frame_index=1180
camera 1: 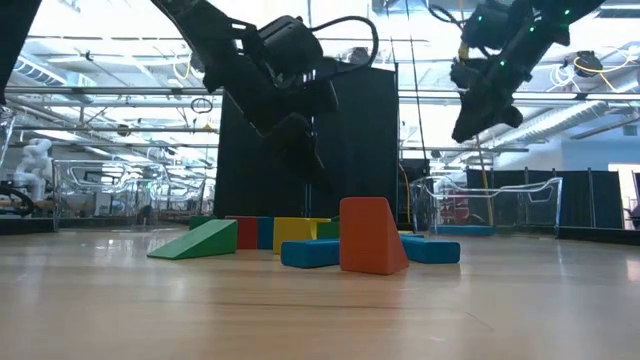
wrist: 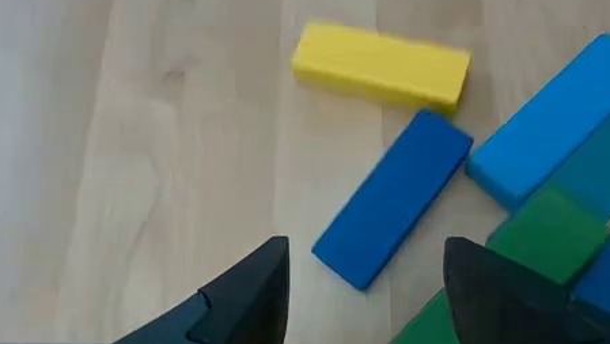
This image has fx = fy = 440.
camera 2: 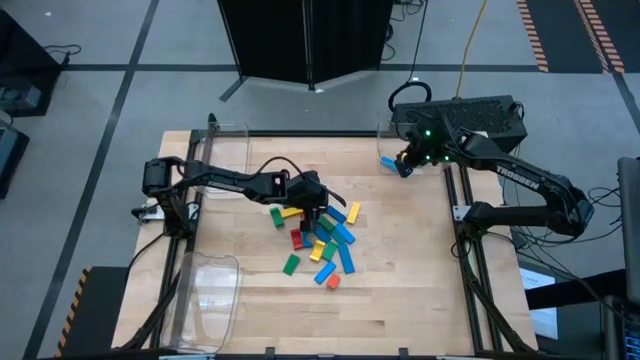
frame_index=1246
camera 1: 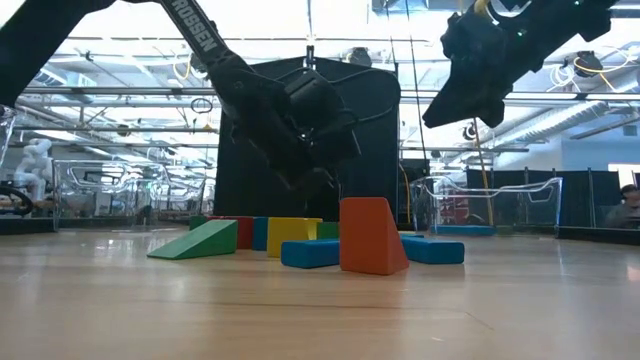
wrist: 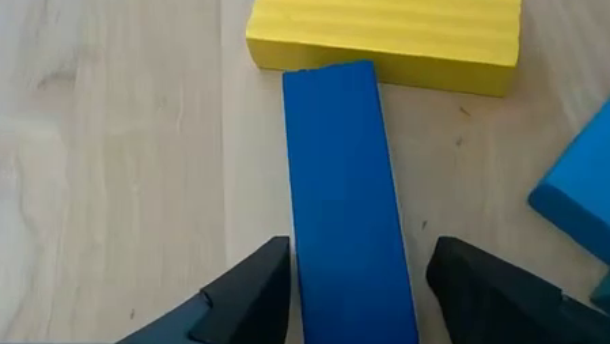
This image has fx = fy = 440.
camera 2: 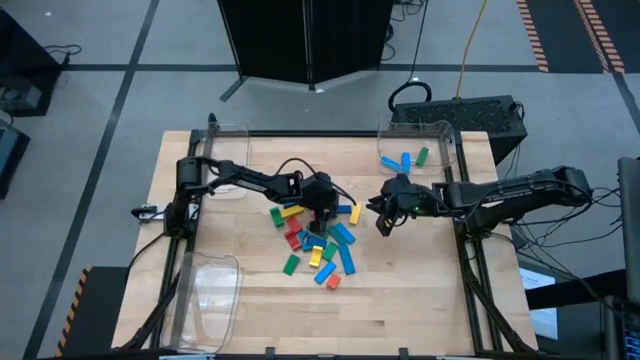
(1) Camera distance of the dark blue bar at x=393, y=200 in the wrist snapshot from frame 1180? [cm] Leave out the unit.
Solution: 16.3
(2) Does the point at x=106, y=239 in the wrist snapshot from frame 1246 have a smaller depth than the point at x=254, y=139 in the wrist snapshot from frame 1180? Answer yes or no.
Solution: Yes.
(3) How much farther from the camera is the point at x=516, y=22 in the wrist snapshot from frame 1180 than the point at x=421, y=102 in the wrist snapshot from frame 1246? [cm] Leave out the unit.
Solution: 7.9
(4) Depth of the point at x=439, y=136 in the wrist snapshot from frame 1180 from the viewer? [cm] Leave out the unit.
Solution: 16.8
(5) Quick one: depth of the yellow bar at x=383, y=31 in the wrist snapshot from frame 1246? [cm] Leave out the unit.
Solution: 10.5
